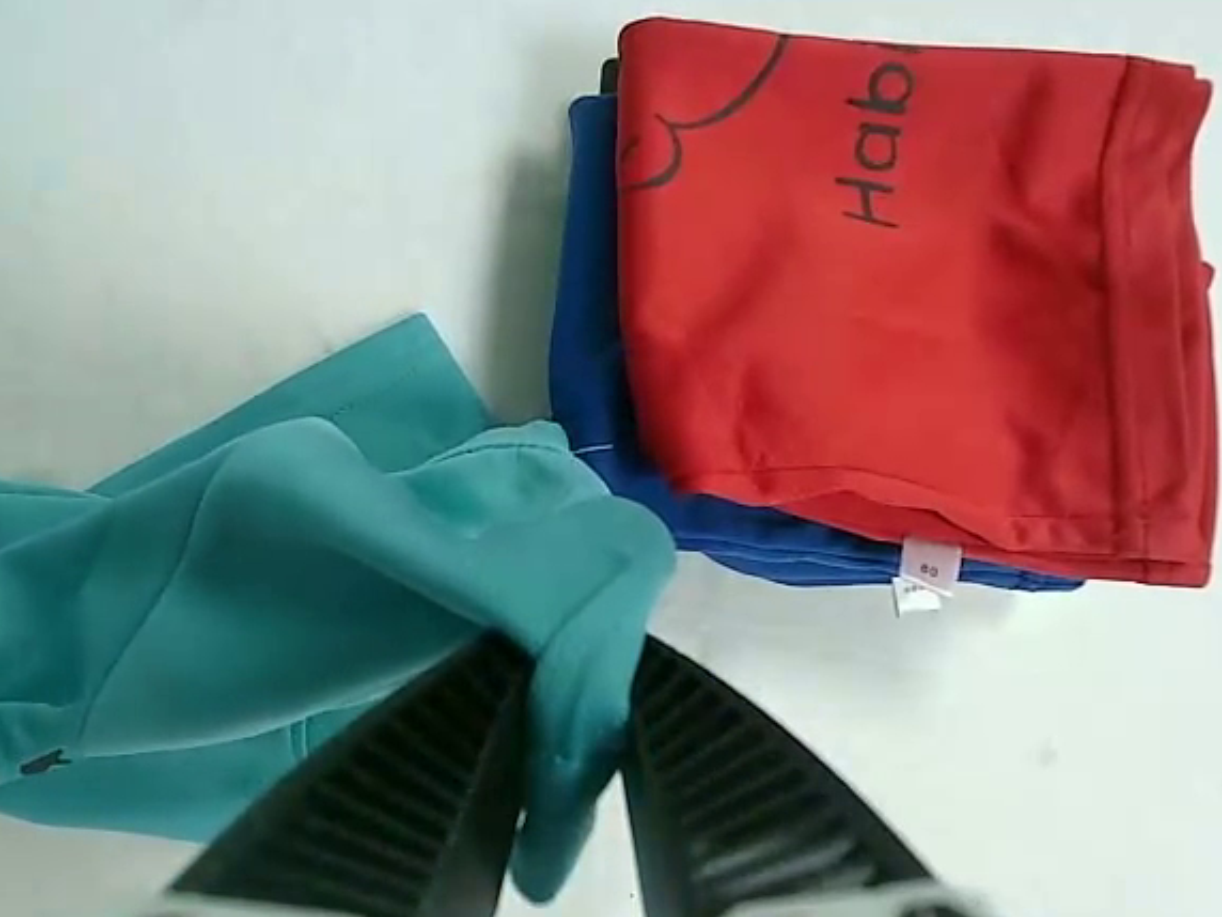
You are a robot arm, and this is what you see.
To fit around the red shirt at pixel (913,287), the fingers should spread 0.154 m.
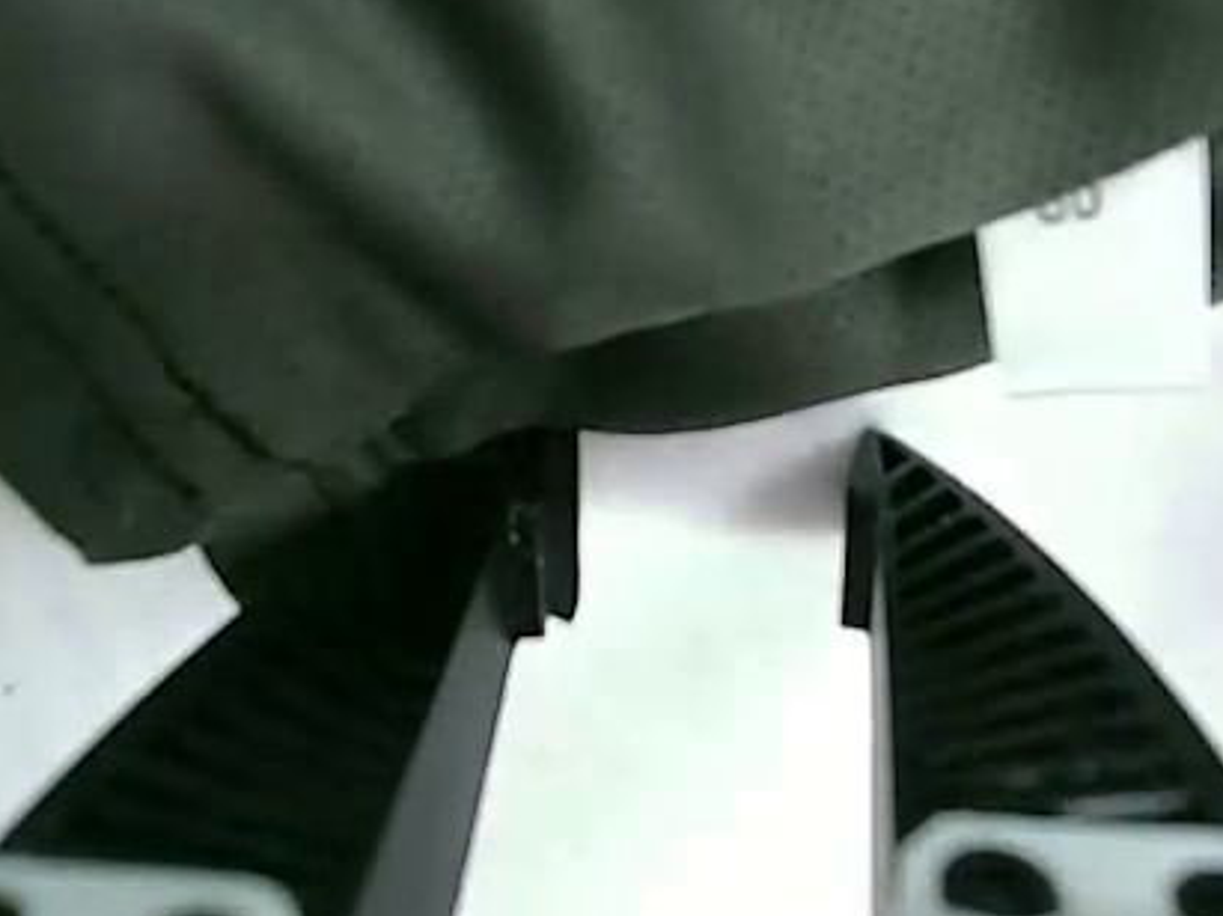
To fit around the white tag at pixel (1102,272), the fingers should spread 0.018 m.
